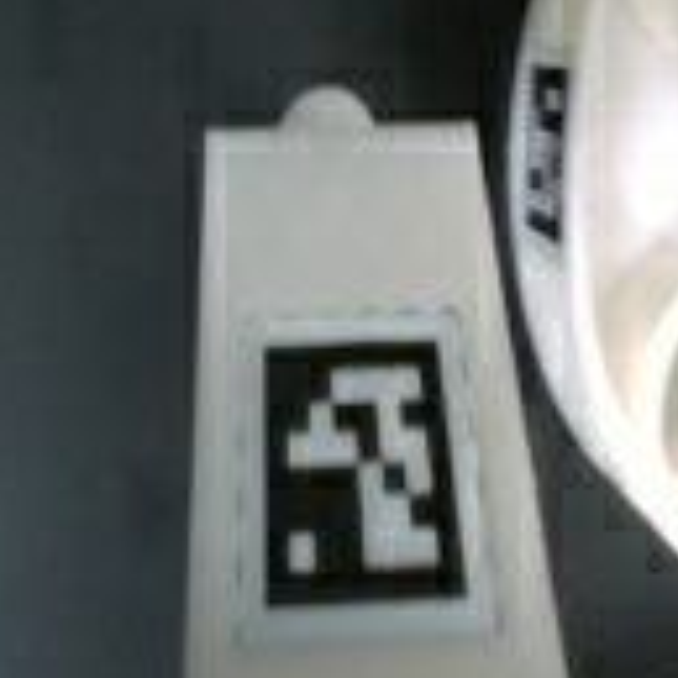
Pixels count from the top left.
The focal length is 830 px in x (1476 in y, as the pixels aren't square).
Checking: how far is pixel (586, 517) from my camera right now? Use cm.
Maybe 20.4 cm.
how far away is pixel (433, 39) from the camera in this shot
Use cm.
18.5 cm from the camera.
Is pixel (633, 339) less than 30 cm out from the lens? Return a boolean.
True
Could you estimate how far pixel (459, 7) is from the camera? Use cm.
Pixel (459, 7) sits about 18.5 cm away.
